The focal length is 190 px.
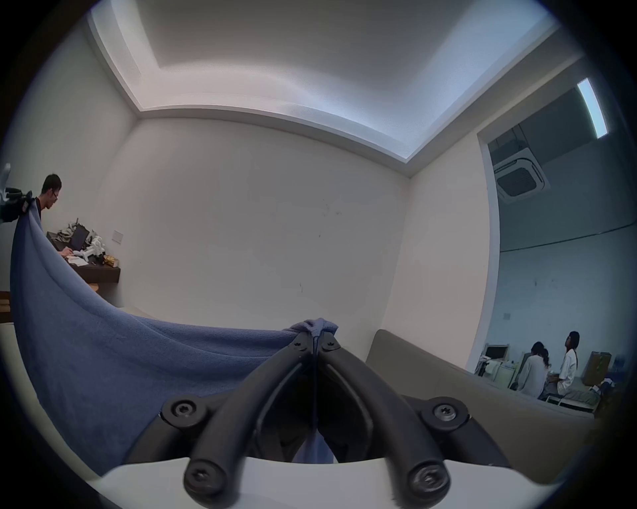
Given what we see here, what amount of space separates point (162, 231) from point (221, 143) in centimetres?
90.2

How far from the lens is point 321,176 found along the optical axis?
143.2 cm

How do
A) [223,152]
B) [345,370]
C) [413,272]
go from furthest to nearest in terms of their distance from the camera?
[223,152], [413,272], [345,370]

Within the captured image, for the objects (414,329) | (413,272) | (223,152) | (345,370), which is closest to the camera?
(345,370)

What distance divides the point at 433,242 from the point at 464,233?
0.868 feet

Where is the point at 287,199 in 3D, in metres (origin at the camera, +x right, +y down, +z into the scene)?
(-0.233, -0.415, 1.368)

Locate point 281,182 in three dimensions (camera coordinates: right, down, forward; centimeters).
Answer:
(-29.2, -56.4, 137.4)

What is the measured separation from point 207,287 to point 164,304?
1.466 ft

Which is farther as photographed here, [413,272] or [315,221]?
[315,221]

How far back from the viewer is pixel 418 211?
4.392ft

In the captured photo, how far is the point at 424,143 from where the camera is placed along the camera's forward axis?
1142 millimetres

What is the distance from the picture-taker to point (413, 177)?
153.4cm

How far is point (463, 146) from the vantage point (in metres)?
0.891

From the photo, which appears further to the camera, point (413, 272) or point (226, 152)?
point (226, 152)

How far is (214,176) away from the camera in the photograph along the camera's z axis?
1.291 m

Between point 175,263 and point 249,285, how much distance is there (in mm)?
639

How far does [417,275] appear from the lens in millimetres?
1146

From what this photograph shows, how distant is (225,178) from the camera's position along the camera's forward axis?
1.305 m

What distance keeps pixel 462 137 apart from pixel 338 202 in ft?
3.610

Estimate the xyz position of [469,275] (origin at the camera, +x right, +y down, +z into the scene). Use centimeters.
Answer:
(73.6, 10.1, 72.0)

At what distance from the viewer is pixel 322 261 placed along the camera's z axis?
1.361 m

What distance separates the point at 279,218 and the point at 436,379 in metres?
1.378

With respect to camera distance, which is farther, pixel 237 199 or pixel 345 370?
pixel 237 199
